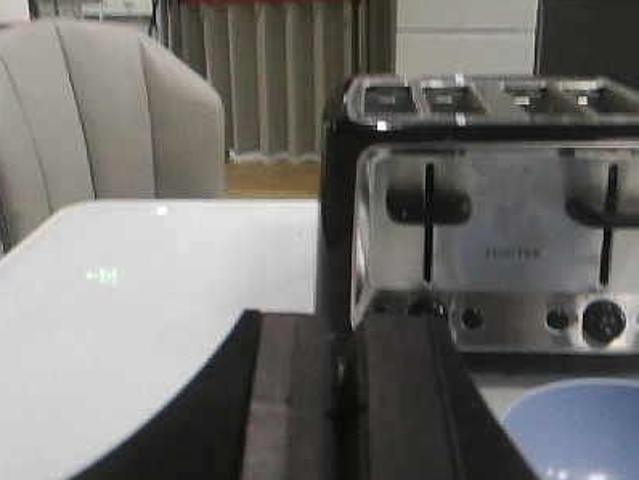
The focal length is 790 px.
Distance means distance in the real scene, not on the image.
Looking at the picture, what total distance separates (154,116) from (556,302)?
4.133 ft

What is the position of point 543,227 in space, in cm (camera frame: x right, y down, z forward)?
(14.5, -0.8, 50.5)

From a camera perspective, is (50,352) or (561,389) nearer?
(561,389)

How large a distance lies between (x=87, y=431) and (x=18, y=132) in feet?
3.480

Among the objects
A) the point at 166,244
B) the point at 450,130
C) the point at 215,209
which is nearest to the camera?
the point at 450,130

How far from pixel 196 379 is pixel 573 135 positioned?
42.9cm

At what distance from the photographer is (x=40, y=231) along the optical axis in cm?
84.9

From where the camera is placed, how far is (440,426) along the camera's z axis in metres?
0.089

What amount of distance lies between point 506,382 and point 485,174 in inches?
5.78

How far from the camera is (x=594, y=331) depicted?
515mm

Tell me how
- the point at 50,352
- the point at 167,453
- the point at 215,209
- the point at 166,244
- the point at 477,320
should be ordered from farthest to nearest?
the point at 215,209 → the point at 166,244 → the point at 50,352 → the point at 477,320 → the point at 167,453

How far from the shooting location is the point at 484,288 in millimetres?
522

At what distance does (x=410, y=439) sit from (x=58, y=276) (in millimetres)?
688

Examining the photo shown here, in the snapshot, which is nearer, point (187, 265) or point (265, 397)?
point (265, 397)

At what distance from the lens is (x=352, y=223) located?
20.12 inches

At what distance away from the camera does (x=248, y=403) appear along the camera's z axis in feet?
0.304

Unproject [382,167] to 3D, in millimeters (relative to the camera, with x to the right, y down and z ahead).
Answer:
(40, -46, 499)

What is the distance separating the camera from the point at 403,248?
0.515m

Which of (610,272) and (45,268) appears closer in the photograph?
(610,272)

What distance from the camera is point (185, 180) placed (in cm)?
166.2

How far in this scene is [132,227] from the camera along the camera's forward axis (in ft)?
2.810

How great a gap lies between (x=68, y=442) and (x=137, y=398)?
0.182ft

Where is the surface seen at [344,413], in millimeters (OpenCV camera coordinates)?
(3, 21, 98)
